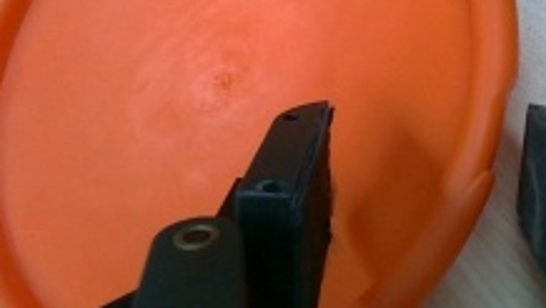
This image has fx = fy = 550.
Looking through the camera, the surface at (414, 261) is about 9.6 cm away.
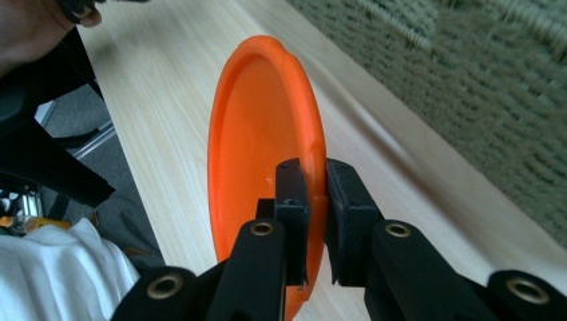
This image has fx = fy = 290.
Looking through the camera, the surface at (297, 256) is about 7.6 cm away.
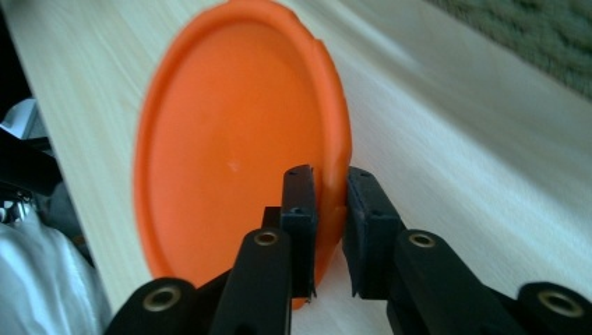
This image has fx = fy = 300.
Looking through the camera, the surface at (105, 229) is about 19.9 cm away.
